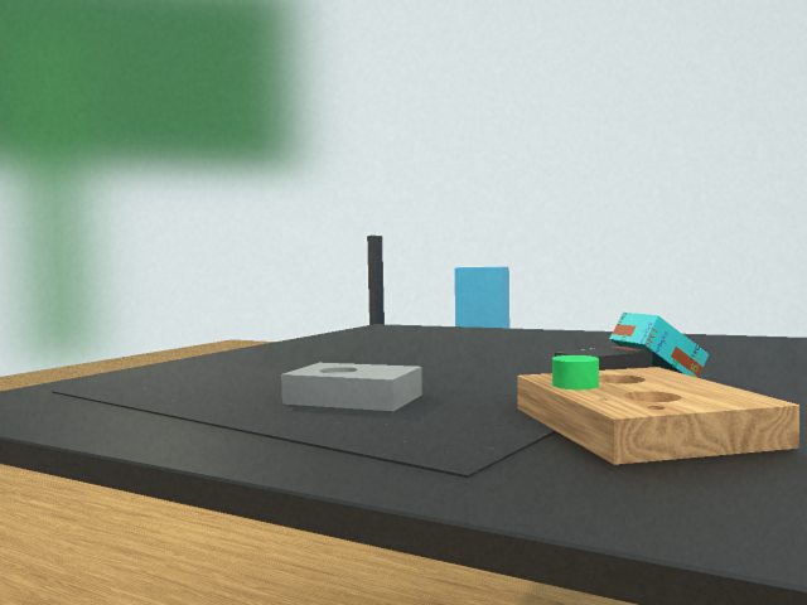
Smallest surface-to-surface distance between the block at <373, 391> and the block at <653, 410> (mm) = 124
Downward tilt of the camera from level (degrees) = 4
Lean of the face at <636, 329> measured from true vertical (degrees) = 33
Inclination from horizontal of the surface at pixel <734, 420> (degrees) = 90
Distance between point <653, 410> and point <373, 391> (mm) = 299
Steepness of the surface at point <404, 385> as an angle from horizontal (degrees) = 90
